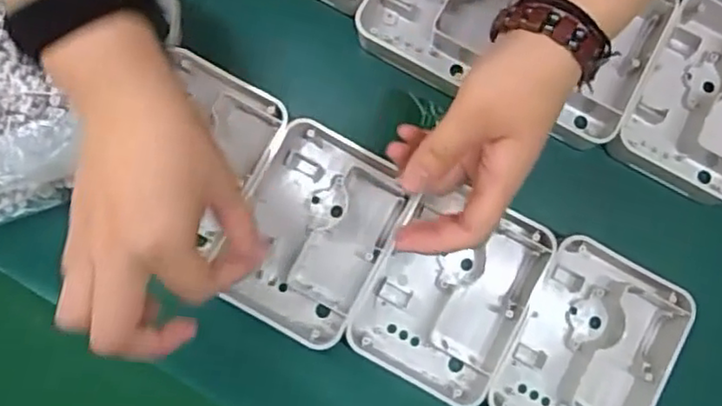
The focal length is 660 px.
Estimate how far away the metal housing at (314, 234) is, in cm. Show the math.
Opposite edges: (357, 145), (264, 323)
Actual span ≈ 13.6 cm
Apparent span = √((357 - 264)² + (323 - 145)²) = 201 px
Distance from the camera = focal length · actual span / apparent span = 660 · 13.6 / 201 = 44.7 cm
